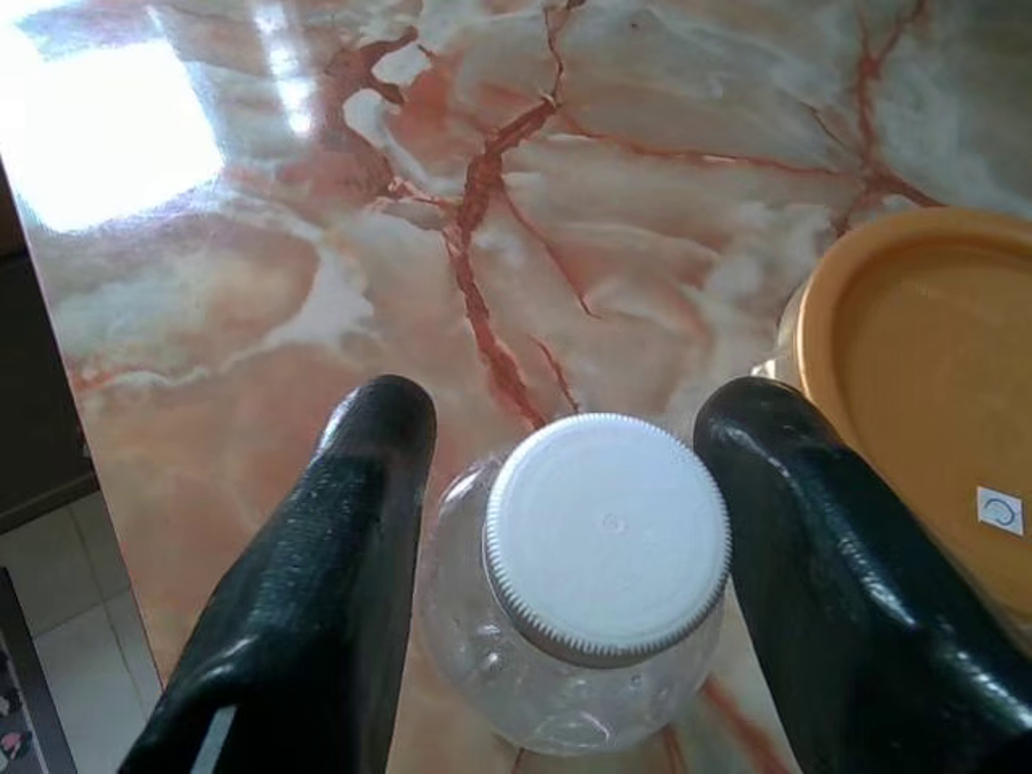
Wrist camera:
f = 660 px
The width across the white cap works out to 3 cm.
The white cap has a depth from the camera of 8 cm.
